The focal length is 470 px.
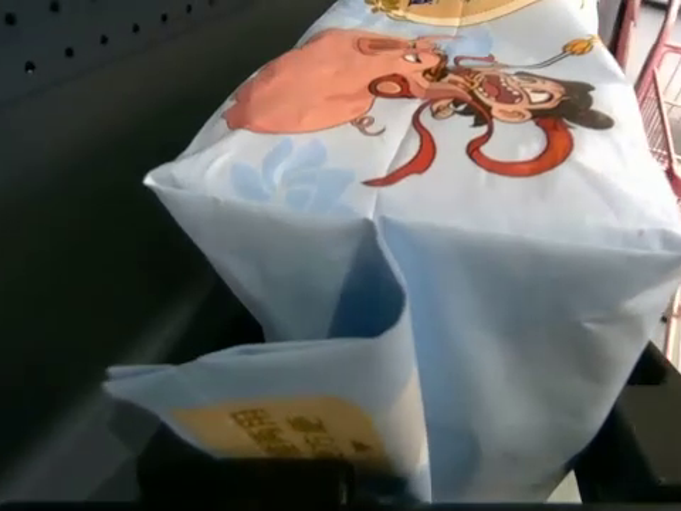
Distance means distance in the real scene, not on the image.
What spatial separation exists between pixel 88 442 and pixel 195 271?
0.078 m

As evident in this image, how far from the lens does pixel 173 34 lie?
1.097 ft

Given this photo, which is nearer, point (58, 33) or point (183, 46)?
point (58, 33)

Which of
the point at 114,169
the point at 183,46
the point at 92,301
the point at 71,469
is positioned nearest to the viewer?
the point at 71,469

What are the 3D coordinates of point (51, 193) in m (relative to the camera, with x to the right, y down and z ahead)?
(-0.134, -0.029, 0.229)

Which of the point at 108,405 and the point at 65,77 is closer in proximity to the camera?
the point at 108,405

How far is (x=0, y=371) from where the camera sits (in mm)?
170

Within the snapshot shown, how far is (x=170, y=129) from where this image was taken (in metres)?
0.273

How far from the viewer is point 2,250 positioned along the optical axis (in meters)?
0.205

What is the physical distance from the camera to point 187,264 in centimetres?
21.0

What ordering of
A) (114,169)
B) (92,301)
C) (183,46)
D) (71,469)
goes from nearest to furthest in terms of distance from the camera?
1. (71,469)
2. (92,301)
3. (114,169)
4. (183,46)

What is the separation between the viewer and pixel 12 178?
232 mm

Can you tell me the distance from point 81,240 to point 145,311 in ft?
0.163

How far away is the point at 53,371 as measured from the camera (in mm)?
171

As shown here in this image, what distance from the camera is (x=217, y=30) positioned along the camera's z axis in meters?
0.357

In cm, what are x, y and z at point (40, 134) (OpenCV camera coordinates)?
(-15.3, -6.2, 25.3)

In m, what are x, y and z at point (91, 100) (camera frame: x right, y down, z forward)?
(-0.140, -0.088, 0.278)

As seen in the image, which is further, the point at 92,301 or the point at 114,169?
the point at 114,169

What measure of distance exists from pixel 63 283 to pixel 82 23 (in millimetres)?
170

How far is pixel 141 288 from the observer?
19.9 cm

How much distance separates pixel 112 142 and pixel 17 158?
0.138ft

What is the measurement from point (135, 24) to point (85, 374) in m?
0.237

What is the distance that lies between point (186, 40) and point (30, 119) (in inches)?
4.92
